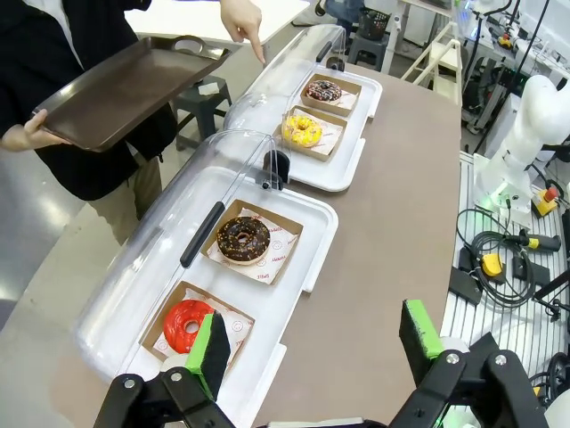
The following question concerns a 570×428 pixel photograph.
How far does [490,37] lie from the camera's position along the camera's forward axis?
1698mm

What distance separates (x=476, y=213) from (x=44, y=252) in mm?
2068

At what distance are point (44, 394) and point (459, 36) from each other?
306.9 centimetres

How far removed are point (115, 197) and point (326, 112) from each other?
0.665m

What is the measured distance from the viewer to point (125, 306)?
13.29 inches

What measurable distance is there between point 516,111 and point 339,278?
1.888 meters

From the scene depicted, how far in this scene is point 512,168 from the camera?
0.746 meters

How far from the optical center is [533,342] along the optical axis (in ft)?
2.019

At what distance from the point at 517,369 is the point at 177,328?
0.473 m

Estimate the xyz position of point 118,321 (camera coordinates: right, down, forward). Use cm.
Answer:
(-18.9, 11.9, 32.5)

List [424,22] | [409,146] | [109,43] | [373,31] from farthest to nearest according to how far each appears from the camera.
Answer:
[424,22], [373,31], [409,146], [109,43]

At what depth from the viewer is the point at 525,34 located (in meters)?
1.617

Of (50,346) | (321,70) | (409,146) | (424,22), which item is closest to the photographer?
(409,146)

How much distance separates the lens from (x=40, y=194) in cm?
171.0

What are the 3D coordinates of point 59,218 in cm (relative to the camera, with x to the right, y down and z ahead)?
(-135.5, 0.1, 162.3)

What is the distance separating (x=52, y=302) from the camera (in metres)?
1.340

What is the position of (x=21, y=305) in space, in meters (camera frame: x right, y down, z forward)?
(-1.436, 0.481, 1.304)

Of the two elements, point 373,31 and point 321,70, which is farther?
point 373,31

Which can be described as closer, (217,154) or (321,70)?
(217,154)

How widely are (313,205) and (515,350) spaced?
63.4cm

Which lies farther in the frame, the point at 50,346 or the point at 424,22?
the point at 424,22

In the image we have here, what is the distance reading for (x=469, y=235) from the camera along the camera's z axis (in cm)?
79.4

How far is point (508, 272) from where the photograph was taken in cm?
72.7
